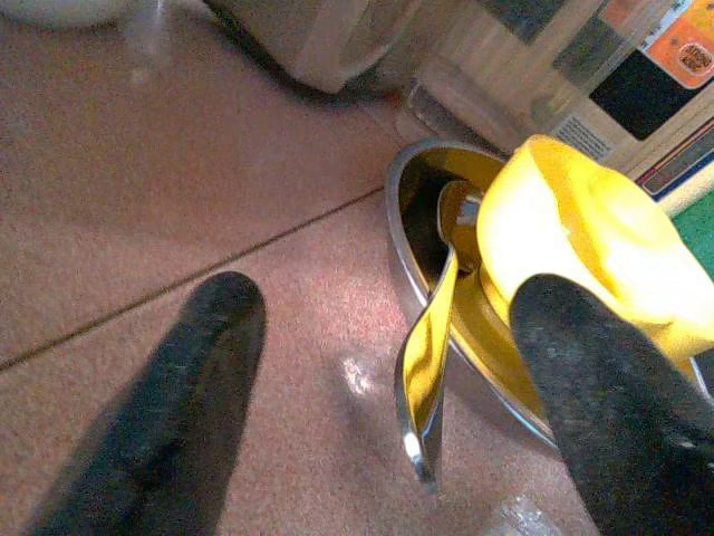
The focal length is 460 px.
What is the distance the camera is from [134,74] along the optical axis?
0.592 feet

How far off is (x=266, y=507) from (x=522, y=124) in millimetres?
266

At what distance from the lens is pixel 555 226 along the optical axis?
0.487ft

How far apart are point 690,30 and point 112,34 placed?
28.0cm

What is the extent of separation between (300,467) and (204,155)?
0.12m

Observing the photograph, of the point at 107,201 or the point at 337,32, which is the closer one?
the point at 107,201

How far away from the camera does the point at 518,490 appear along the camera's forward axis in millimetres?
142

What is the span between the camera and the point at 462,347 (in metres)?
0.14

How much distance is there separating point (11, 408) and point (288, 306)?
0.08 metres

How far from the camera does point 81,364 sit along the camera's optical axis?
109 millimetres

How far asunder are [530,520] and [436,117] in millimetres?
207

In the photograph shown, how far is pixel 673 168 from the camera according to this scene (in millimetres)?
260

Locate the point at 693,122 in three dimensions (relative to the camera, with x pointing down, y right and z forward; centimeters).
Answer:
(-8.2, 18.3, 24.6)

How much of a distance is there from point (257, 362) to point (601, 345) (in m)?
0.06

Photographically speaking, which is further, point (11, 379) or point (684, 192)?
point (684, 192)

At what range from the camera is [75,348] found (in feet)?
0.36

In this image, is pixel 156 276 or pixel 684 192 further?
pixel 684 192

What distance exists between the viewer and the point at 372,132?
249 mm

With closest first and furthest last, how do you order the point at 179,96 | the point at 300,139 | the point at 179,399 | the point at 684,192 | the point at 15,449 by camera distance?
the point at 179,399
the point at 15,449
the point at 179,96
the point at 300,139
the point at 684,192

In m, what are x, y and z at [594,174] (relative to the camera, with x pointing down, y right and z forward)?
(-0.047, 0.114, 0.218)

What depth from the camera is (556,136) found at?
285 millimetres

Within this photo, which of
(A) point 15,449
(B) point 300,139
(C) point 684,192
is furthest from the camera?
(C) point 684,192

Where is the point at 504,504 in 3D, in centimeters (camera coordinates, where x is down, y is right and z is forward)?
(7.1, 4.4, 13.6)
